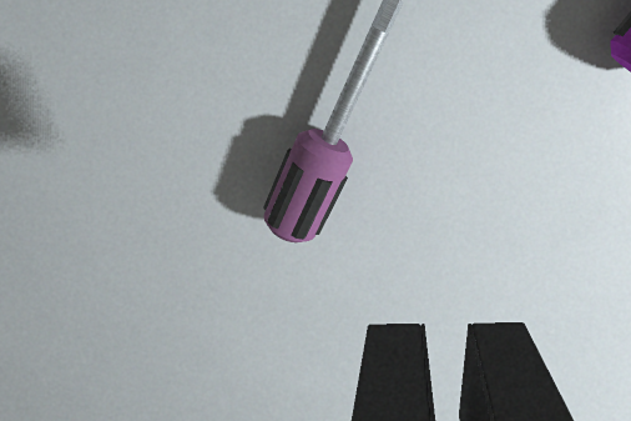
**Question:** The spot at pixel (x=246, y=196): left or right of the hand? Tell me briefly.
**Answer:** Confirmed: left.

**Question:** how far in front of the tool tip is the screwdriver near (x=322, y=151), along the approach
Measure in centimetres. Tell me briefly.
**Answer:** Estimated 8.5 cm.

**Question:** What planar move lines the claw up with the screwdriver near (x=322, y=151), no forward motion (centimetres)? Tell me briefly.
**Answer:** Roughly 3.1 cm to the left and 0.8 cm up.

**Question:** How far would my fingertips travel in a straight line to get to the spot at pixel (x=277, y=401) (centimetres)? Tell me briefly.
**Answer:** Approximately 18.2 cm.

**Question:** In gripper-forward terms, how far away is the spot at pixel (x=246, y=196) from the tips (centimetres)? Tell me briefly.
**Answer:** Still 10.4 cm.

